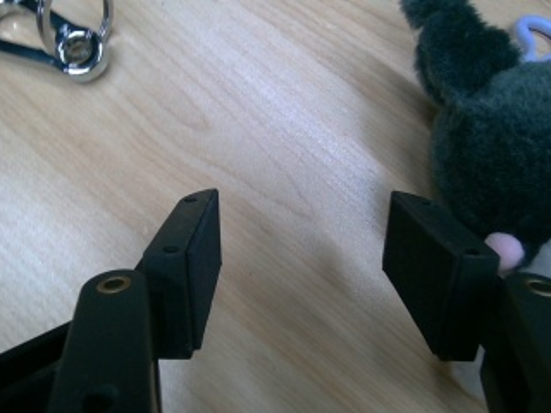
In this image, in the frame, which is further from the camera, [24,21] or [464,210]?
[24,21]

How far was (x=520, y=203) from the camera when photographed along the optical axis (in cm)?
9.6

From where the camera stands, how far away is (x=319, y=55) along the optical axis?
14.1 cm

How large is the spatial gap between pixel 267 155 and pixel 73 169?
0.065m

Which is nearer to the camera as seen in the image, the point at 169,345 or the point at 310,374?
the point at 169,345

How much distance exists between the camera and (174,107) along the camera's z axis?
0.431 ft

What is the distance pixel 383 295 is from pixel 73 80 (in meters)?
0.128

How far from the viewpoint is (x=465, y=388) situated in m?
0.120

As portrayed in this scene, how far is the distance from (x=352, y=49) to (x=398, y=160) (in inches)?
1.86

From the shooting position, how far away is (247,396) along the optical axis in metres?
0.113

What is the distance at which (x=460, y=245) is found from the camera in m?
0.073

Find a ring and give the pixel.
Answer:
(45,40)

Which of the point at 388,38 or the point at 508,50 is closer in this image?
the point at 508,50

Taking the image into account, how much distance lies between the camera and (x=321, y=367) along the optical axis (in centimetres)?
11.7

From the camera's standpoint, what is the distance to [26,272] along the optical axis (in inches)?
4.51

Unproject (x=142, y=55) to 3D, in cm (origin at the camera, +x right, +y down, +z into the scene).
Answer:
(-4.8, -5.4, 13.4)

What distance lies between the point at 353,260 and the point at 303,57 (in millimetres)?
77

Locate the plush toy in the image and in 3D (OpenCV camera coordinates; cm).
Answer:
(529, 129), at (6.4, -1.9, 9.4)

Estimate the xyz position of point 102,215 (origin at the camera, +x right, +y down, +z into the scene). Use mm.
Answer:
(-56, 3, 121)
